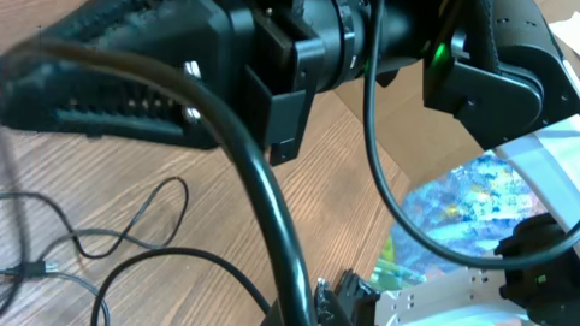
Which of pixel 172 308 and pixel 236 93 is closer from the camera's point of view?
pixel 236 93

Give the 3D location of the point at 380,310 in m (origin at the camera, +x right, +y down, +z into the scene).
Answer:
(0.118, 0.192, 0.498)

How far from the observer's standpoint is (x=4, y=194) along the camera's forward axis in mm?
481

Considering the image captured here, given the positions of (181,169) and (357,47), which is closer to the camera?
(357,47)

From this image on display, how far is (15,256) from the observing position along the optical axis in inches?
18.01

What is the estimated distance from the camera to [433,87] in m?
0.202

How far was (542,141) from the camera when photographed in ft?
0.751

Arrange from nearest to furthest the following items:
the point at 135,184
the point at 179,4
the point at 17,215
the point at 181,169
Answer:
the point at 179,4
the point at 17,215
the point at 135,184
the point at 181,169

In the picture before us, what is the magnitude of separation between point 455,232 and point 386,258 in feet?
0.801

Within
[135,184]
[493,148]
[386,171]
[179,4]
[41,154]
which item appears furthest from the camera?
[386,171]

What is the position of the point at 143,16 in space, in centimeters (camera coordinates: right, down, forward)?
(-5.3, -5.3, 14.5)

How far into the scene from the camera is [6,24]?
1.911 feet

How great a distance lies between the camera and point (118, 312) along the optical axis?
49.2 centimetres

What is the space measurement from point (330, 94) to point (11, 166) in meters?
0.703

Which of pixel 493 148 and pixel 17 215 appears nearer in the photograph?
pixel 493 148

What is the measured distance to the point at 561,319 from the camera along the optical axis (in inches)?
12.97

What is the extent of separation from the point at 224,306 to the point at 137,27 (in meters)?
0.507

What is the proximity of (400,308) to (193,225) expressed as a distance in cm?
32.5

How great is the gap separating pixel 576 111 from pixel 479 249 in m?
0.991

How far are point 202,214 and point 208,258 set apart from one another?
7.1 centimetres

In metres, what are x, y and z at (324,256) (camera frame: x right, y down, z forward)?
(0.066, 0.177, 0.735)

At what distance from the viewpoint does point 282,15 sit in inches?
5.91

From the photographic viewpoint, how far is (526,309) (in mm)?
341
